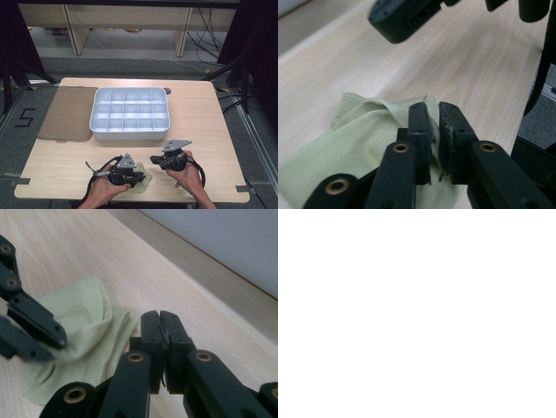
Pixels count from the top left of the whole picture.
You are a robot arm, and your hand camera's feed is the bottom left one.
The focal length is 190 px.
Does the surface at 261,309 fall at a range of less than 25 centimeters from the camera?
yes
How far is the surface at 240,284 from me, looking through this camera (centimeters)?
17.1 centimeters
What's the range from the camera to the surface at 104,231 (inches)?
9.6 inches
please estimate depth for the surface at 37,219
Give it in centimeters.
28.6 centimeters
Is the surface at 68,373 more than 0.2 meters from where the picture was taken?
no
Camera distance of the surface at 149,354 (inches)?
2.6 inches
